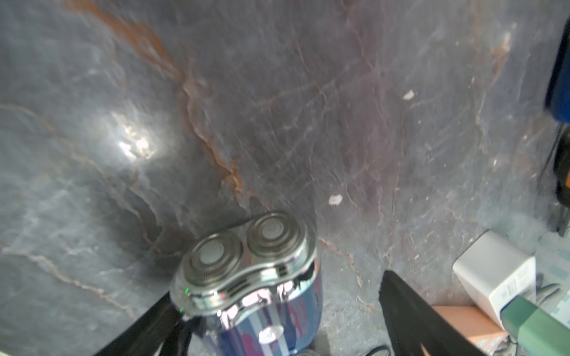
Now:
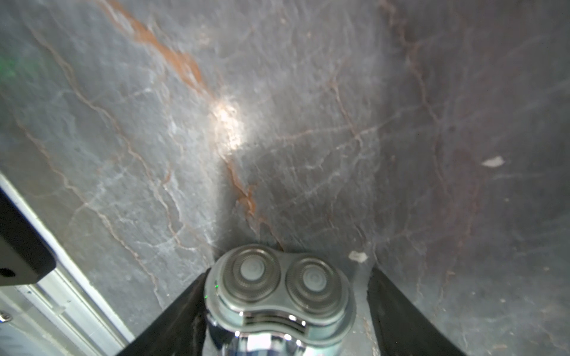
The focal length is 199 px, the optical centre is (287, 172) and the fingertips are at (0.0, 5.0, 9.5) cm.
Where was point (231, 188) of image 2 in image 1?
[214, 168]
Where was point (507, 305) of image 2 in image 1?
[430, 200]
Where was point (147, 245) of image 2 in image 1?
[116, 272]
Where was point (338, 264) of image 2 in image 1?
[322, 211]
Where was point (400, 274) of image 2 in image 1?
[366, 203]
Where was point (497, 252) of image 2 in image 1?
[419, 163]
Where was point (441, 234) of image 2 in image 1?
[387, 159]
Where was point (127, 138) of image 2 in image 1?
[67, 140]
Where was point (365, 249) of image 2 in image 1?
[340, 191]
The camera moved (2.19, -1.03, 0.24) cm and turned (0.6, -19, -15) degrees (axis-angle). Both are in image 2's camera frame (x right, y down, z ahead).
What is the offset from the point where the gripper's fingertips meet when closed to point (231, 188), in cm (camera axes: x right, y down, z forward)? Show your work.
Match in image 1: (214, 168)
Lens distortion: small
With the camera's turn undone = (214, 168) rotated by (-0.6, 19, 15) degrees = (285, 161)
Disparity in x = 285 − 231 = 54 px
Pixels from centre = 285 − 287 = -2 px
Depth = (focal length × move right − pixels from centre × move ahead) / disparity = (199 × 2.19 − (-2) × 0.24) / 54 = (435.81 − (-0.48)) / 54 = 436.29 / 54 = 8.1 cm
Right of the camera = (x − centre x) × depth / focal length = (231 − 287) × 8.1 / 199 = -2.3 cm
Down from the camera = (y − centre y) × depth / focal length = (188 − 172) × 8.1 / 199 = 0.7 cm
Offset = (right, down, depth) − fingertips = (-2.3, 0.7, 8.1) − (0.0, 5.0, 9.5) = (-2.3, -4.3, -1.4) cm
If I closed now, would that point be between the fingertips? no
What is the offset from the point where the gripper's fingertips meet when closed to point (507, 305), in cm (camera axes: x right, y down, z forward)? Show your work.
Match in image 1: (430, 200)
Lens distortion: small
With the camera's turn undone = (430, 200) rotated by (-0.6, 19, 15) degrees = (547, 275)
Disparity in x = 547 − 507 = 40 px
Pixels from centre = 547 − 287 = 260 px
Depth = (focal length × move right − pixels from centre × move ahead) / disparity = (199 × 2.19 − 260 × 0.24) / 40 = (435.81 − 62.4) / 40 = 373.41 / 40 = 9.3 cm
Right of the camera ≈ 10.3 cm
Down from the camera ≈ 5.9 cm
Offset = (right, down, depth) − fingertips = (10.3, 5.9, 9.3) − (0.0, 5.0, 9.5) = (10.3, 0.9, -0.2) cm
If I closed now, would that point be between the fingertips? no
